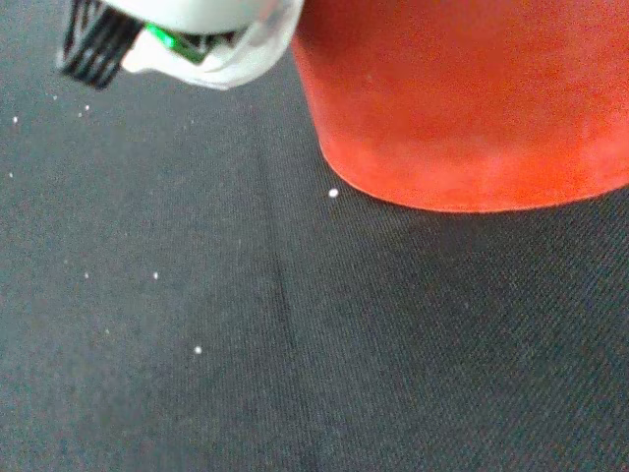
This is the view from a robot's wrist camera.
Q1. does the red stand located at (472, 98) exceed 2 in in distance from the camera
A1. yes

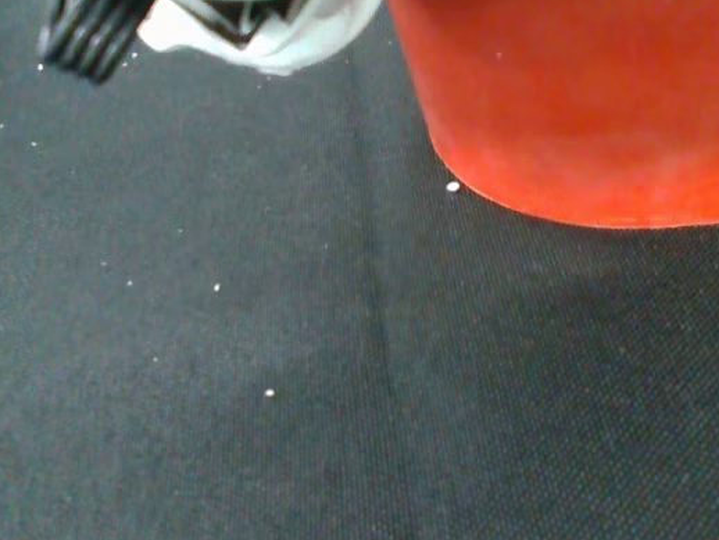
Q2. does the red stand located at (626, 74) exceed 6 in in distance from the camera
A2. no

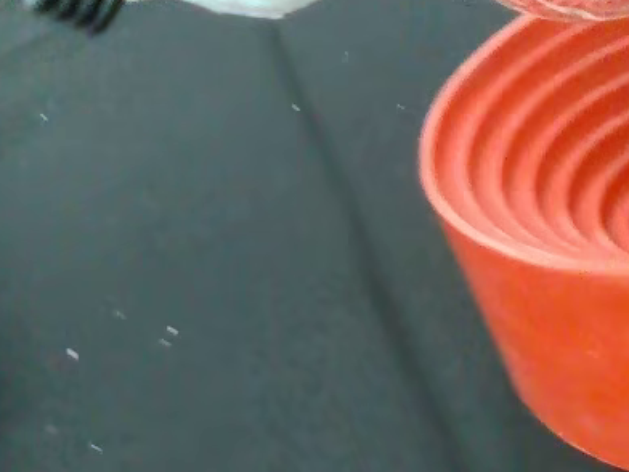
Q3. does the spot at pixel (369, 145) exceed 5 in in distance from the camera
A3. yes

